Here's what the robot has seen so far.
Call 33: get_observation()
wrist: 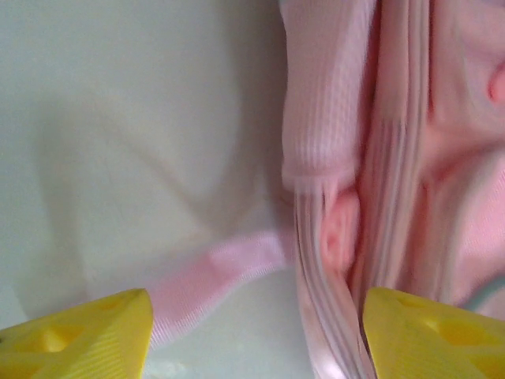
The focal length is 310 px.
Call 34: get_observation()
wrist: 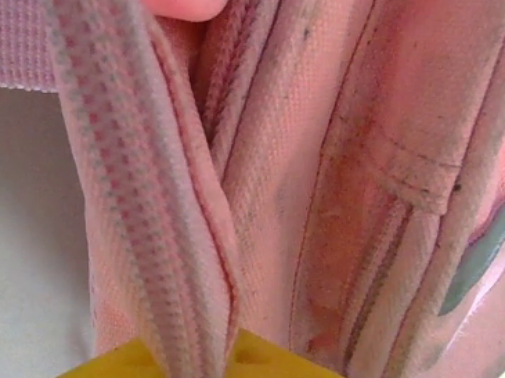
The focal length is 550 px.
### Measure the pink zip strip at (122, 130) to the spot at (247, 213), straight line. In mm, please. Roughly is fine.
44 mm

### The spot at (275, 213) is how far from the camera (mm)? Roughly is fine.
122 mm

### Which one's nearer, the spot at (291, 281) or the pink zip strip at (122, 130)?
the pink zip strip at (122, 130)

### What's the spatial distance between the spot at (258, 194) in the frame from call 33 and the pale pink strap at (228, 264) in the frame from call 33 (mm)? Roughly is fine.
43 mm

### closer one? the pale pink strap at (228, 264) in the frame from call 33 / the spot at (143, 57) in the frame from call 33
the spot at (143, 57) in the frame from call 33

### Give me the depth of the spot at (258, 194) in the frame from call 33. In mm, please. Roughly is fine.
180 mm

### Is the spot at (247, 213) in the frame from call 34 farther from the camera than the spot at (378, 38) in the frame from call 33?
no

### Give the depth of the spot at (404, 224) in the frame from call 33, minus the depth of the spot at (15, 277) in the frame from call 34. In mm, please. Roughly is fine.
27 mm

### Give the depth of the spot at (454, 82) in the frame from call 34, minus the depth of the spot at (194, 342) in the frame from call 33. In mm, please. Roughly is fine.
-52 mm

